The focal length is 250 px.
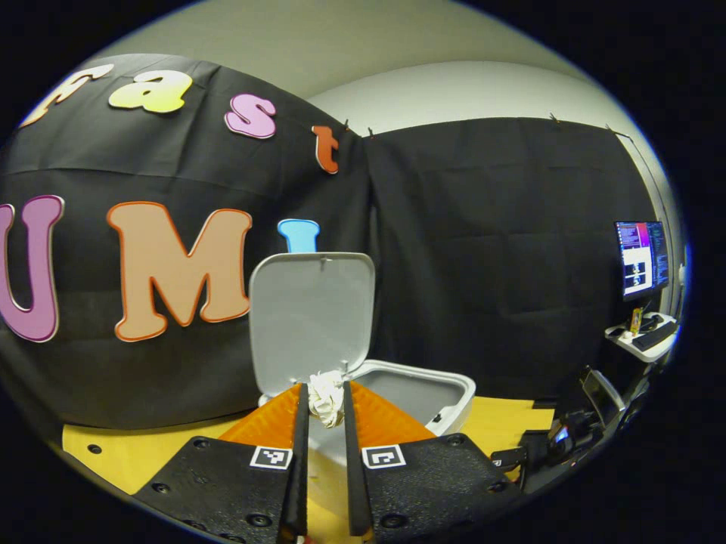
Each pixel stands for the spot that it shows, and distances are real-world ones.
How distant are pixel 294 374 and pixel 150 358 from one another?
32.4 centimetres

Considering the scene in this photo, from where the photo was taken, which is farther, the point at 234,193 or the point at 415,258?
the point at 415,258

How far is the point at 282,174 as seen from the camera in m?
0.572

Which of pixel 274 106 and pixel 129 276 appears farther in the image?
pixel 274 106

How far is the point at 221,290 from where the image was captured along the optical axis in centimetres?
43.4

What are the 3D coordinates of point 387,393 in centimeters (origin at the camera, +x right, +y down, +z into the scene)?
(4.5, 20.5, 32.2)

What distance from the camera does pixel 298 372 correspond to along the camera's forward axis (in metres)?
0.242

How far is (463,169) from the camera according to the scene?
88.4cm

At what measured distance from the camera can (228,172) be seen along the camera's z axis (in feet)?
1.412

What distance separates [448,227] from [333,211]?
1.482 ft

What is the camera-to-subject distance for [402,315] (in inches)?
38.29

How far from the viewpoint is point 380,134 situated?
39.02 inches

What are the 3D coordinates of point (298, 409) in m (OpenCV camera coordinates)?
(-0.030, 0.079, 0.101)

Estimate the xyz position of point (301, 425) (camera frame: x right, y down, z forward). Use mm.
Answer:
(-24, 77, 84)

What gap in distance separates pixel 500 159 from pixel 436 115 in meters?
0.402

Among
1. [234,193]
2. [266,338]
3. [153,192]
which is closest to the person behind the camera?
[266,338]

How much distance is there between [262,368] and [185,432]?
455mm

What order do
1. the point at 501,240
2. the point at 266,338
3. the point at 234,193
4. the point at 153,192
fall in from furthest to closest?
the point at 501,240 → the point at 234,193 → the point at 153,192 → the point at 266,338

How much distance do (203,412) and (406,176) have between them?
46.07 inches

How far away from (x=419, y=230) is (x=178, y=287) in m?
0.858

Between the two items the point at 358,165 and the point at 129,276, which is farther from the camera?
the point at 358,165

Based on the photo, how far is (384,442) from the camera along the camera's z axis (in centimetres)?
7.4

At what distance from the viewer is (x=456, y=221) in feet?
2.908
